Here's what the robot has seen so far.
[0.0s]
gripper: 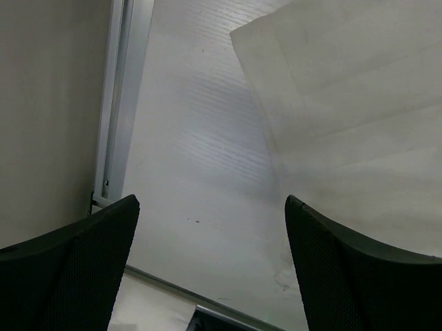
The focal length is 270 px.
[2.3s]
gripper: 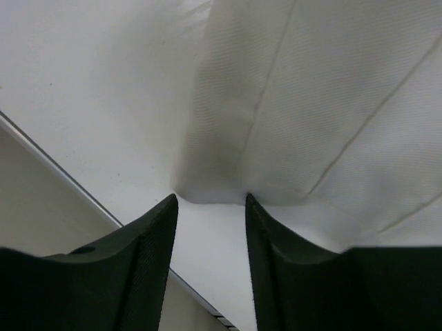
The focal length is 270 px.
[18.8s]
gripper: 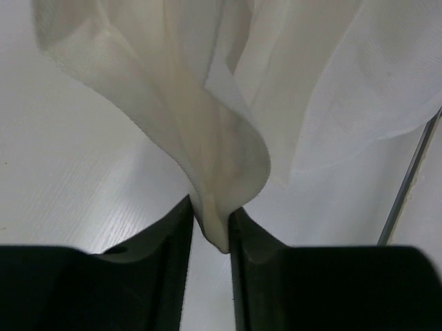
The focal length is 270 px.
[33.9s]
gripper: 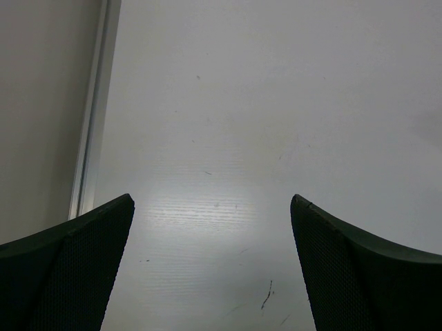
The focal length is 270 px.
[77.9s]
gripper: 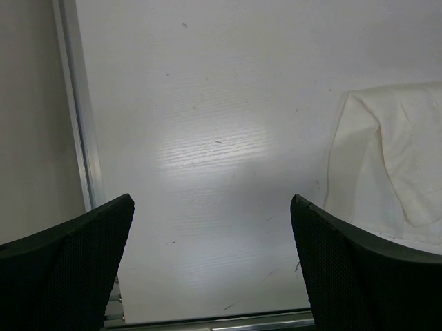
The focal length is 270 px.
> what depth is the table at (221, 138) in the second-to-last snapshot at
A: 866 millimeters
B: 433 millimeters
B
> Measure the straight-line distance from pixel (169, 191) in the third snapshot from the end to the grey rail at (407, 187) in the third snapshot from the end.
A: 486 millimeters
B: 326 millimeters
B
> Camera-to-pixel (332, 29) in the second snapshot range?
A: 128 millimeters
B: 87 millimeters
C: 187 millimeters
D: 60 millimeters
B
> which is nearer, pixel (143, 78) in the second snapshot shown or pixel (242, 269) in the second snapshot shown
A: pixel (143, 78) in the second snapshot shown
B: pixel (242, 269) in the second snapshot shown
A
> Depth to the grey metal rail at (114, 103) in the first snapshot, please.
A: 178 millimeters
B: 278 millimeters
B
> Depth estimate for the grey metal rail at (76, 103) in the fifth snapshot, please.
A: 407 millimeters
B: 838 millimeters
A
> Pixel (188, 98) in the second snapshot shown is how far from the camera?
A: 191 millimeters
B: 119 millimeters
B
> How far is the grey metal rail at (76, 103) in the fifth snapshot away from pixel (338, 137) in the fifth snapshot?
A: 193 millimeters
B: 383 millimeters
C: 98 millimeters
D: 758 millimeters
B
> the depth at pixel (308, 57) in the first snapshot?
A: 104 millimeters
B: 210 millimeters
B
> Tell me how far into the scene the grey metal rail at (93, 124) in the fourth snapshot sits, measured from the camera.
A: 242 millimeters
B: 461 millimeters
B
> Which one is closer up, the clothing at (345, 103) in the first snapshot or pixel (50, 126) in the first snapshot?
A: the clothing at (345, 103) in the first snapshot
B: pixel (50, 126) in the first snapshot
A
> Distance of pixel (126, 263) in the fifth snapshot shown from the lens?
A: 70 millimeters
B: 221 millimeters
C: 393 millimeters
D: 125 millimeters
C
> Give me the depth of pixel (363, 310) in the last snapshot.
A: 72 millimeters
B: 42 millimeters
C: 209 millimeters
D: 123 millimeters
A
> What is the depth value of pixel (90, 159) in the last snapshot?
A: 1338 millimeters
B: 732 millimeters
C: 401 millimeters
C
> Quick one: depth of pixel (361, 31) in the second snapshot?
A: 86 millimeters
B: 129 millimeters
A
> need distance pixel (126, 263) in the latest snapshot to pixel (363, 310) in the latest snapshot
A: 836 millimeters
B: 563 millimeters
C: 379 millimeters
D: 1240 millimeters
C
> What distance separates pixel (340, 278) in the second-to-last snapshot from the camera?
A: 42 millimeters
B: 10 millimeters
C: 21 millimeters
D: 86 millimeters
D
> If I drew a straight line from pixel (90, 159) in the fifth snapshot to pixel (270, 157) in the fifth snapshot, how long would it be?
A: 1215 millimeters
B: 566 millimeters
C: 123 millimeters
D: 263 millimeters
D
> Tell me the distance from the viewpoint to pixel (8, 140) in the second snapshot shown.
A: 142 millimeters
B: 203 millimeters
B
